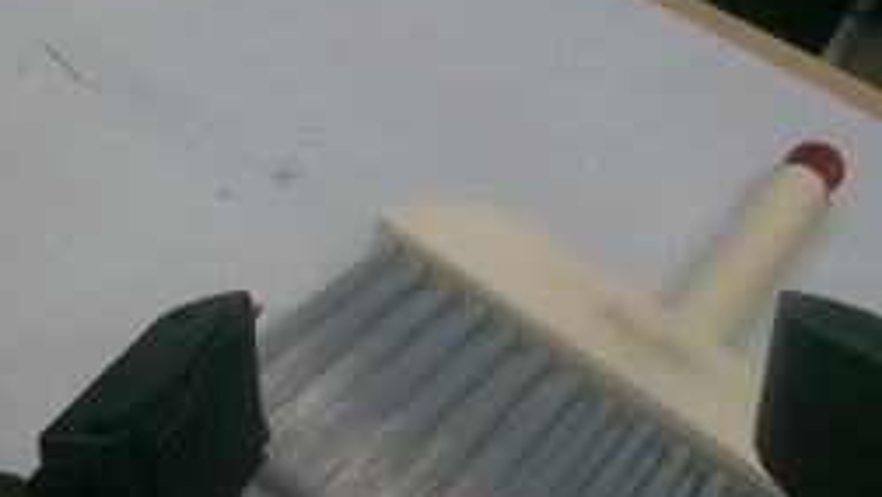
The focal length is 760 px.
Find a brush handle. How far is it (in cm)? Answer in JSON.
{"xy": [757, 243], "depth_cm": 24.0}
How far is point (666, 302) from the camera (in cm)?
23.6
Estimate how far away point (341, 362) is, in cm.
17.0
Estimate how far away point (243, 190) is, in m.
0.226
